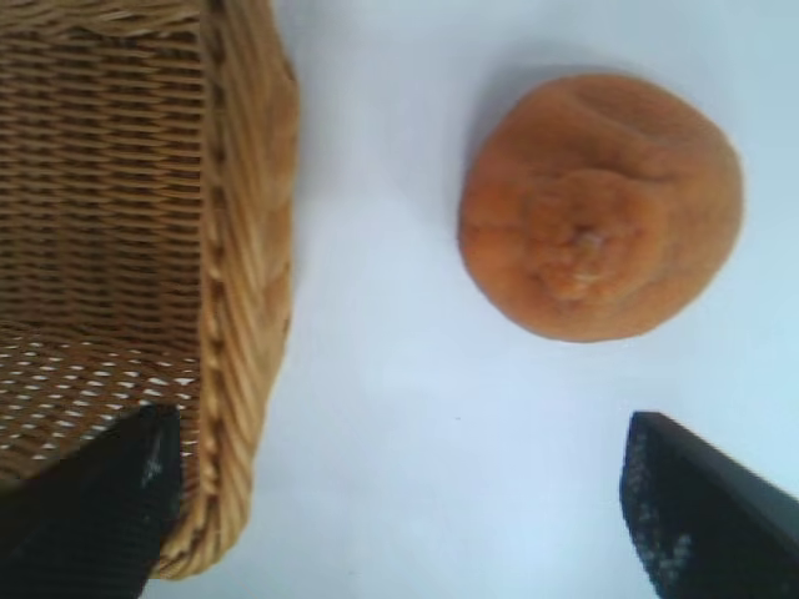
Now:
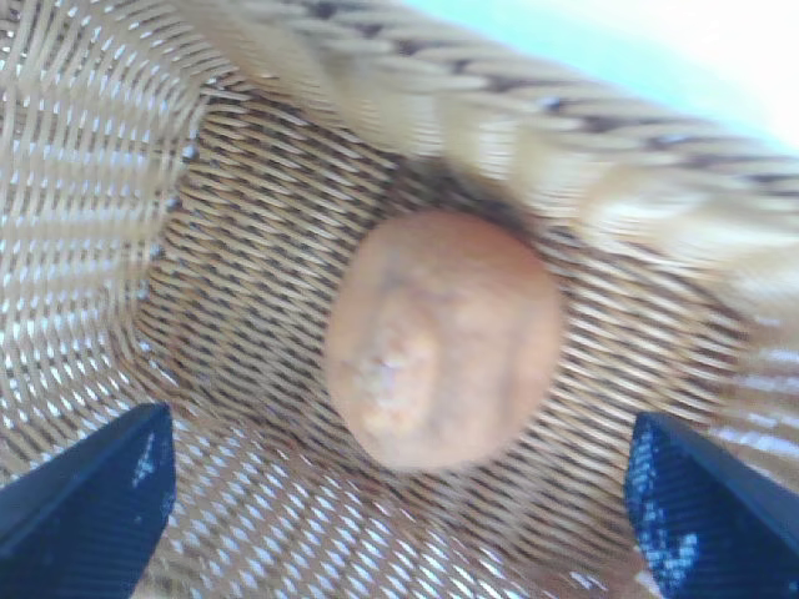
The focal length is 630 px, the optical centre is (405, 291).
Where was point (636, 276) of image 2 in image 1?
[153, 51]
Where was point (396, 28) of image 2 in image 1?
out of view
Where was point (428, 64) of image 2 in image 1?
out of view
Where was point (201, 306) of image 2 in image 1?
out of view
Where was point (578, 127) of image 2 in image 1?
out of view
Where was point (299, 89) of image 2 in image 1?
out of view
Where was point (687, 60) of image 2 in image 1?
out of view
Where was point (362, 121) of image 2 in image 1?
out of view
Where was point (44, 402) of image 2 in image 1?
out of view
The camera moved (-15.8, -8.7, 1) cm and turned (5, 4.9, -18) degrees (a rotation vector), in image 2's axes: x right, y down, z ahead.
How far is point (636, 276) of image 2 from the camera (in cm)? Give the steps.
Match in image 1: (153, 51)
Lens distortion: small
Corrected for the turn = (153, 51) rotated by (-5, -4.9, 18) degrees = (178, 31)
Disparity in x = 178 - 636 = -458 px
Pixels from centre = 178 - 405 = -227 px
Depth = (focal length * move right - pixels from centre * move ahead) / disparity = (630 * (-15.8) - (-227) * 1) / (-458) = (-9954 - (-227)) / (-458) = -9727 / (-458) = 21.2 cm
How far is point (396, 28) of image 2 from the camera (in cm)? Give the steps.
Match in image 1: out of view, so can't triangulate
Estimated depth: about 14.7 cm
